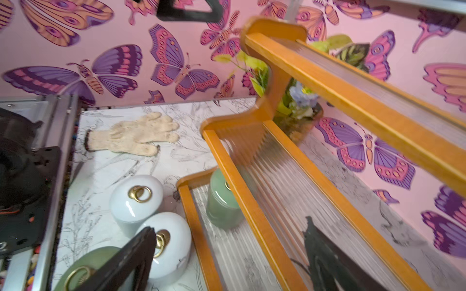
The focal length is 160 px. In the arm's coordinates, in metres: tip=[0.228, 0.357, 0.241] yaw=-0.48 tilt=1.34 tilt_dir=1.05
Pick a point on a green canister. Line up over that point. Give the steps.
Green canister: at (225, 215)
Where the gripper would land: below the picture
Gap right in the picture ≈ 0.023 m
Gap up in the picture ≈ 0.093 m
Picture right, in the arm's axes = (cos(yaw), sin(yaw)) = (cos(-0.48), sin(-0.48)) = (0.887, -0.462)
Picture up, in the arm's axes = (-sin(yaw), cos(yaw)) = (0.462, 0.887)
Move = gap right · picture right + gap up · picture up = 0.023 · (0.887, -0.462) + 0.093 · (0.462, 0.887) = (0.063, 0.072) m
New position = tip + move = (0.228, 0.357) + (0.063, 0.072) = (0.291, 0.429) m
Length of the move = √(0.063² + 0.072²) = 0.096 m
Lined up before the move (within 0.02 m)? 0.096 ≥ 0.02, so no
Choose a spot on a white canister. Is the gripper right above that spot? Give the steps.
White canister: at (136, 197)
Where the gripper would land: below the picture
Gap right in the picture ≈ -0.112 m
Gap up in the picture ≈ 0.093 m
Picture right, in the arm's axes = (cos(yaw), sin(yaw)) = (cos(-0.48), sin(-0.48)) = (0.887, -0.462)
Picture up, in the arm's axes = (-sin(yaw), cos(yaw)) = (0.462, 0.887)
Move = gap right · picture right + gap up · picture up = -0.112 · (0.887, -0.462) + 0.093 · (0.462, 0.887) = (-0.056, 0.134) m
New position = tip + move = (0.228, 0.357) + (-0.056, 0.134) = (0.172, 0.491) m
Length of the move = √((-0.056)² + 0.134²) = 0.145 m
Lined up (within 0.02 m)? 0.145 ≥ 0.02, so no
